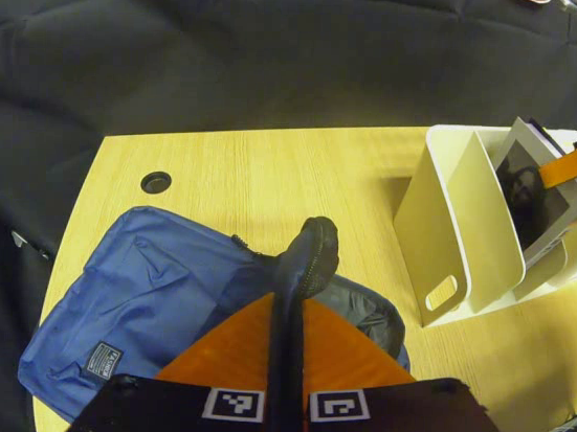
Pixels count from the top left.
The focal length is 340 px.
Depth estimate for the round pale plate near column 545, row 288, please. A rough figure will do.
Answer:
Not in this picture
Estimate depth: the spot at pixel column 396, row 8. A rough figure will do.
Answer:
38 cm
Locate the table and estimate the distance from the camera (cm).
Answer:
column 260, row 167, 59 cm
